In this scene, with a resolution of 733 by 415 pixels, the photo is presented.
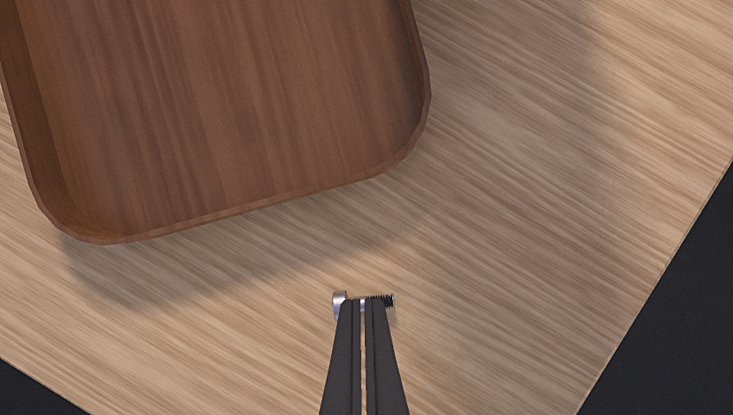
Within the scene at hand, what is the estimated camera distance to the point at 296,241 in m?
0.211

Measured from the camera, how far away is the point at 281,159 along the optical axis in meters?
0.207

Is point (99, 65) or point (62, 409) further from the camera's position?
point (62, 409)

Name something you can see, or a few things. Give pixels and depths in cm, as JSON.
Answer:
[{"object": "bolt", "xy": [343, 295], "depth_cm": 20.1}]

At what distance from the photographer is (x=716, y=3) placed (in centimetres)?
19.9

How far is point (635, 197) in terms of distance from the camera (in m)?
0.202

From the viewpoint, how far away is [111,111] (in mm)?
211

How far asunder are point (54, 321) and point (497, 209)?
0.578 ft

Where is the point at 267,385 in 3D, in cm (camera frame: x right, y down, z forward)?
(-3.8, 6.8, 21.2)

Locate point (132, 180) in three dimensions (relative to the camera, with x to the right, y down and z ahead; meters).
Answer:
(-0.089, -0.010, 0.211)

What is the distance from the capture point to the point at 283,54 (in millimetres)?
206

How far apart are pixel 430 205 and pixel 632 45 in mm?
93

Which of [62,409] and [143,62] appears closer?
[143,62]

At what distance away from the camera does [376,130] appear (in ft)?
0.671

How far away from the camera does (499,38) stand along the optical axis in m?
0.204

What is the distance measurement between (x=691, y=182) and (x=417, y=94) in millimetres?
104

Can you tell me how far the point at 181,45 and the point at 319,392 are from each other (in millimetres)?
141
